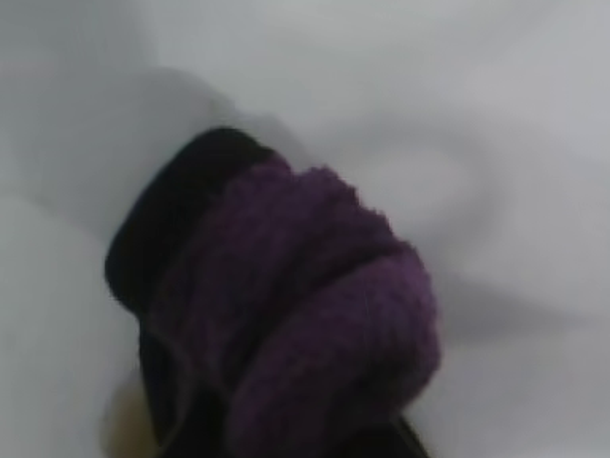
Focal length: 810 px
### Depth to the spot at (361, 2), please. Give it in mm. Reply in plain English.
The z-distance from the camera to the spot at (361, 2) is 145 mm.

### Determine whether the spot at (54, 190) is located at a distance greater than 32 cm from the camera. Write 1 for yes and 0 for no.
0

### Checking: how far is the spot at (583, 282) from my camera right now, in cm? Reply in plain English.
From the viewpoint of this photo, the spot at (583, 282) is 14.0 cm away.

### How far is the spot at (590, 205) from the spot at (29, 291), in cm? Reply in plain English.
Straight-line distance, the spot at (590, 205) to the spot at (29, 291): 10.5 cm.

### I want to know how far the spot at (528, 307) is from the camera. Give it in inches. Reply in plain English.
The distance between the lens and the spot at (528, 307) is 5.6 in.

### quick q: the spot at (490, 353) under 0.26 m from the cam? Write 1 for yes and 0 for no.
1

